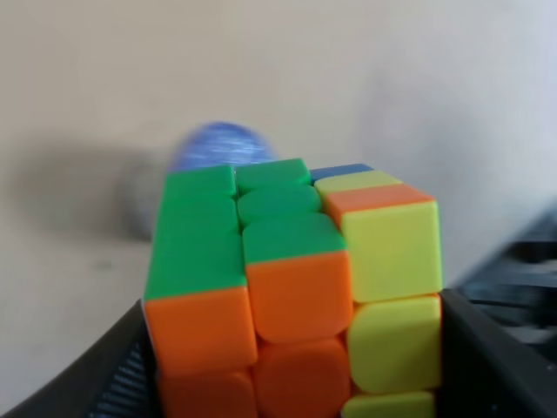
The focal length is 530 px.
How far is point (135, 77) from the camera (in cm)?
37.6
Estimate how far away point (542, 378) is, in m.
0.081
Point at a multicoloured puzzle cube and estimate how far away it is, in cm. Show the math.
Location: (292, 305)
Endpoints: (146, 288), (440, 288)
Apparent size = 440 − 146 = 294 px
Actual size ≈ 5.9 cm
Depth = focal length × actual size / apparent size = 530 × 5.9 / 294 = 10.6 cm
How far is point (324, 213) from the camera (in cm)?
11.9
